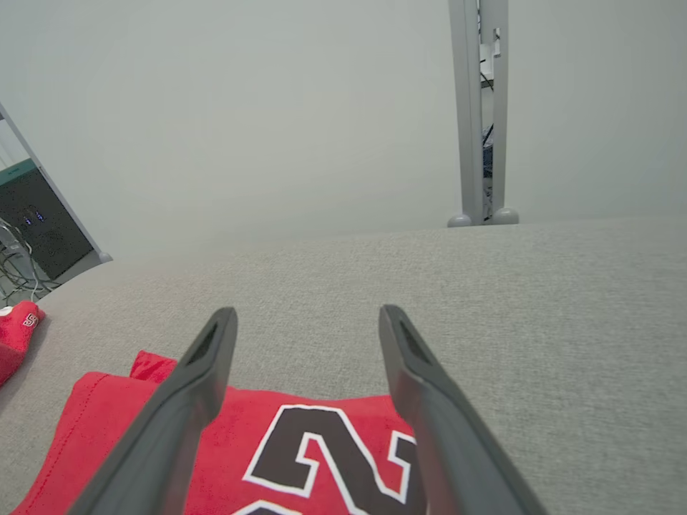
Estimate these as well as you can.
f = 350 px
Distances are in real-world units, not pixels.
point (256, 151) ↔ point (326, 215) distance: 17.6 centimeters.
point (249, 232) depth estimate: 75.1 centimeters.
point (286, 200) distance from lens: 68.0 centimeters.
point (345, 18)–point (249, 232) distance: 43.7 centimeters.
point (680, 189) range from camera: 51.9 centimeters.
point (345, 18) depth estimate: 48.3 centimeters.
